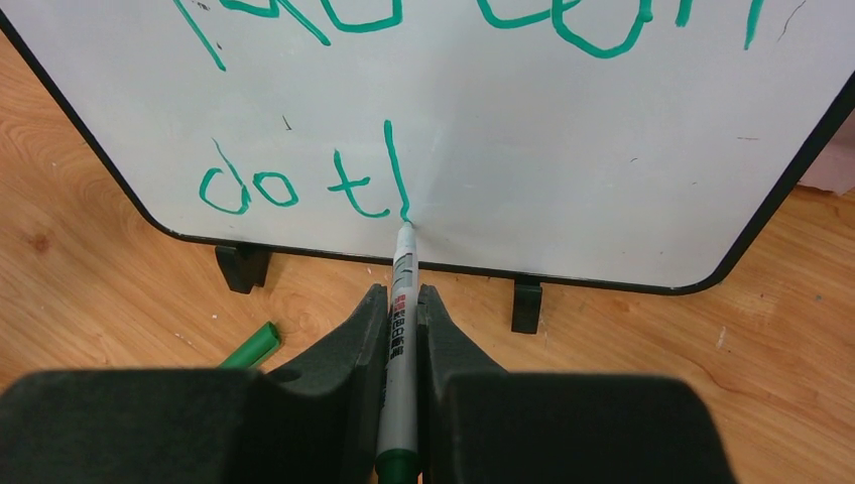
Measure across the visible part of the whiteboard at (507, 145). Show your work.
Physical size ≈ 29.7 cm
Edge pixels: (97, 145), (802, 145)
Size in pixels = 802 - 97 = 705 px
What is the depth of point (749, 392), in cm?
21.4
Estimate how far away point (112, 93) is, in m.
0.185
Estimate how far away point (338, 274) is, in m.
0.257
